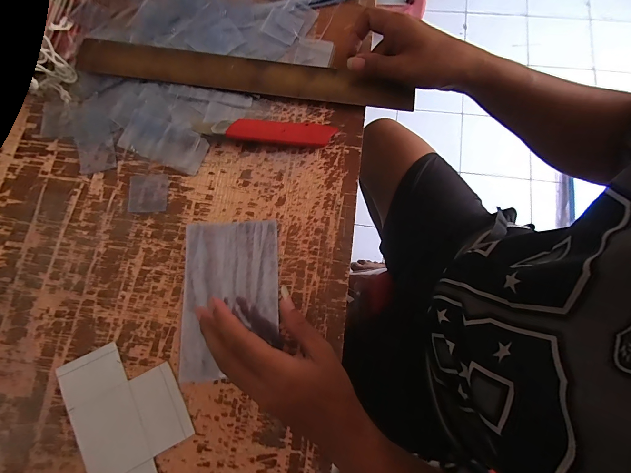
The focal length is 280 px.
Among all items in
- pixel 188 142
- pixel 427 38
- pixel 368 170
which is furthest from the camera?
pixel 368 170

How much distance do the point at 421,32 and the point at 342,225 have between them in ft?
0.761

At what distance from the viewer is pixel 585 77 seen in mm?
1446

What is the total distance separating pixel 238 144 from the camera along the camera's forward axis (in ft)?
1.170

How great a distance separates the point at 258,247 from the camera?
0.327 meters

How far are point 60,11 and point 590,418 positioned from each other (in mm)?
702

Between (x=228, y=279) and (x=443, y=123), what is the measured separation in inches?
45.68

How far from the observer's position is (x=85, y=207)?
1.120ft

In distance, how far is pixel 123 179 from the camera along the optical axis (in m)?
0.349

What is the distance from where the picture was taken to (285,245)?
0.331 m

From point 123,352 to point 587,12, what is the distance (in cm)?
241.6

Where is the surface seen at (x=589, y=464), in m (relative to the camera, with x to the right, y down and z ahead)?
(0.177, 0.148, 0.182)

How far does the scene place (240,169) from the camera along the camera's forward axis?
350mm

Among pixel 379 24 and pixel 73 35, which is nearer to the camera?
pixel 379 24

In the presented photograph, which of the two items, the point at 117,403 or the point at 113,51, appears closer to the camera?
the point at 117,403

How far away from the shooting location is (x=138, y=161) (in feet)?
1.156

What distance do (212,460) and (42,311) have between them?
0.823 feet

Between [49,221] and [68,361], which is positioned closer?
[68,361]

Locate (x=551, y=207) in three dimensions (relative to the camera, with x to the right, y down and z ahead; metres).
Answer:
(1.043, -0.129, 1.240)

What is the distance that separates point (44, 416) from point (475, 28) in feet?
7.025

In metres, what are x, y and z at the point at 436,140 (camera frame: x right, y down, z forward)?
(0.524, -0.419, 1.219)

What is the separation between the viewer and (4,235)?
0.337 meters

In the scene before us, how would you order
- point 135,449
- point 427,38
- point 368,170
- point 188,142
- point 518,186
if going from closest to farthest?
1. point 135,449
2. point 427,38
3. point 188,142
4. point 368,170
5. point 518,186
